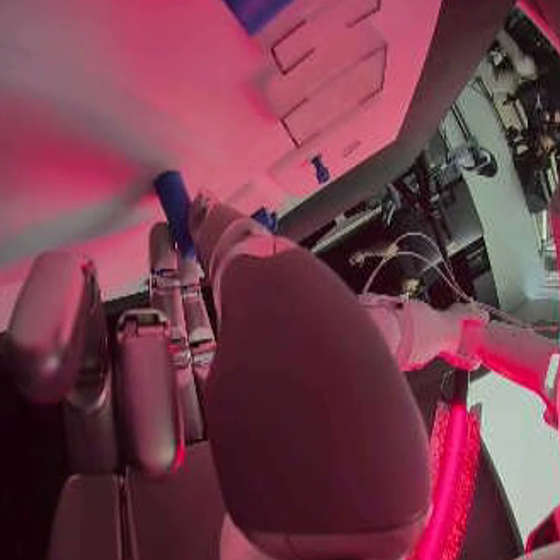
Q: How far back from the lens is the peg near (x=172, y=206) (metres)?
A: 0.11 metres.
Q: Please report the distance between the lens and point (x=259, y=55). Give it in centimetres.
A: About 9 centimetres.
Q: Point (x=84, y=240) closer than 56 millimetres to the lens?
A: No.
